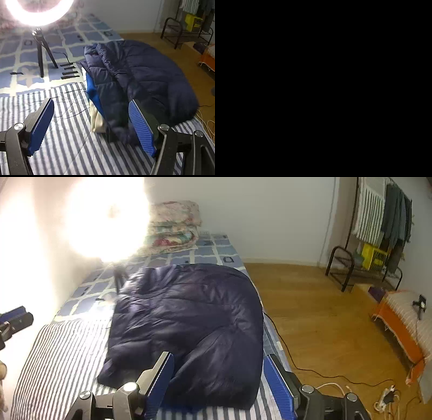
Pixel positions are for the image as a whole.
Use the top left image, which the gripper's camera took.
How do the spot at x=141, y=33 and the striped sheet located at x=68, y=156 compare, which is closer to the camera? It's the striped sheet located at x=68, y=156.
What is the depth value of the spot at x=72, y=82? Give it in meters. It's about 0.538 meters away.
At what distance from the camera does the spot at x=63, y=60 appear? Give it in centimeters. About 64.1 centimeters.
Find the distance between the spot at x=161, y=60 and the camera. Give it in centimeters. The spot at x=161, y=60 sits about 40.5 centimeters away.
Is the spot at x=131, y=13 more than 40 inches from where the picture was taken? yes
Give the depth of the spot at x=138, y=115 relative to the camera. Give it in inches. 4.0 inches.
